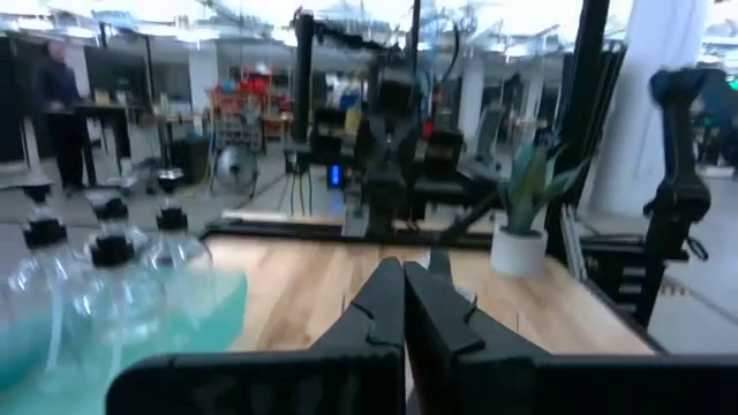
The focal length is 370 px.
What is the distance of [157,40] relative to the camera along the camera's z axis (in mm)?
3523

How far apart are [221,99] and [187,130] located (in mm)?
473

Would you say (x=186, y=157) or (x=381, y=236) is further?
(x=186, y=157)

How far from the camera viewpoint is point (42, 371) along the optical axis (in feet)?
1.213

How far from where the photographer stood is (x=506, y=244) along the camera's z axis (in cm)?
61.5

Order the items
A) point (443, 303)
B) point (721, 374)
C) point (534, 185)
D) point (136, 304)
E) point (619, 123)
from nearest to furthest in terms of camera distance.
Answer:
point (721, 374)
point (443, 303)
point (136, 304)
point (534, 185)
point (619, 123)

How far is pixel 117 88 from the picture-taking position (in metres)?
3.472

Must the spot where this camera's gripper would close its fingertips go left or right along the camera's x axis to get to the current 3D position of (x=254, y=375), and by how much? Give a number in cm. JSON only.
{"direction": "left", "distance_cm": 2.1}

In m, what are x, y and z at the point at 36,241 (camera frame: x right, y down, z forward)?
(-0.310, 0.029, 0.340)

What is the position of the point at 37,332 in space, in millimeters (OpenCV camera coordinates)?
(-327, 120, 361)

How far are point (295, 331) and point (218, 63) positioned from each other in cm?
379.9

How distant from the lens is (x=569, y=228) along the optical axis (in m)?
0.677

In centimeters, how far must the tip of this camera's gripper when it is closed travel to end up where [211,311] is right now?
35.8

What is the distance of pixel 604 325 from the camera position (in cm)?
47.6

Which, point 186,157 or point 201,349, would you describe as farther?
point 186,157

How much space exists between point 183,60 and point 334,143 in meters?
3.806

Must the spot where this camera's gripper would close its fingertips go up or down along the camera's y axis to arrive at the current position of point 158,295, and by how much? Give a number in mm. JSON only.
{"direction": "down", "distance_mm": 64}

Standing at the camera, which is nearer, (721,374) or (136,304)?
(721,374)

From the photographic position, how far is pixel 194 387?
36mm

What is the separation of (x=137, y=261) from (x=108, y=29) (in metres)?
4.129

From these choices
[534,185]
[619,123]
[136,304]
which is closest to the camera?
[136,304]

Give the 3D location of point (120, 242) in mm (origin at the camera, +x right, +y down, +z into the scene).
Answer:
(-218, 28, 320)

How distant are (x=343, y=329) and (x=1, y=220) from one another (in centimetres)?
359.7

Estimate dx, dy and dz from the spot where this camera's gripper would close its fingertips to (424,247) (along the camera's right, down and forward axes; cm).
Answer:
(8.5, 4.9, 56.7)

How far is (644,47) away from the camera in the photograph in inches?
121.44

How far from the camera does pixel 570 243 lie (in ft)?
2.134
